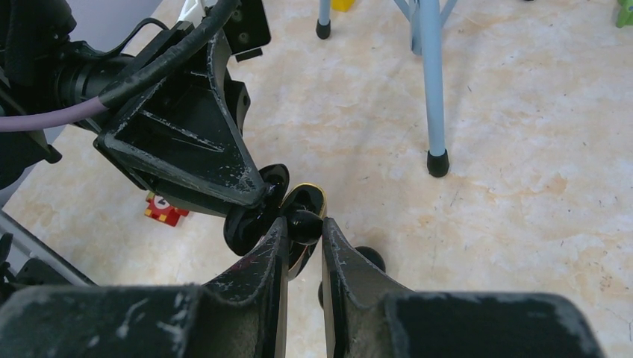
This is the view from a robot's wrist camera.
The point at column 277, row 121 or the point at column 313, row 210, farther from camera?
The point at column 277, row 121.
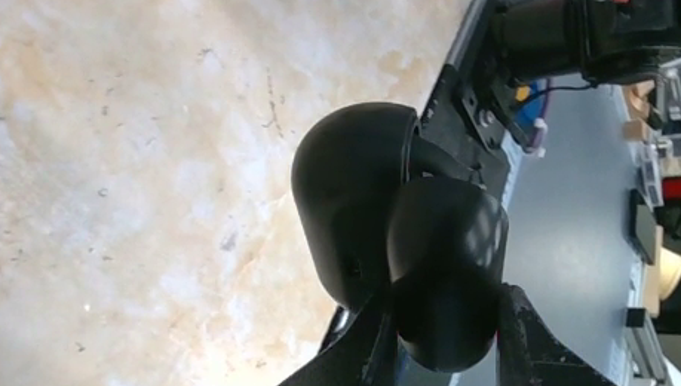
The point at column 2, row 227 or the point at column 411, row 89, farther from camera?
The point at column 411, row 89.
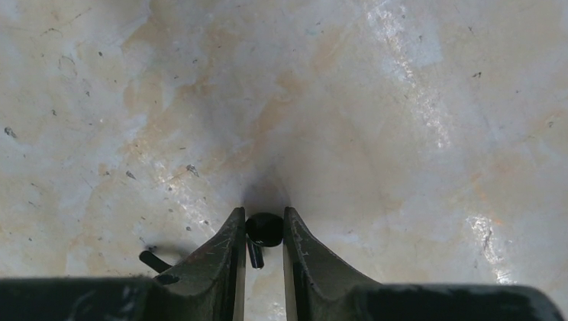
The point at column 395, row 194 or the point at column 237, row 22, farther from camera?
The point at column 395, row 194.
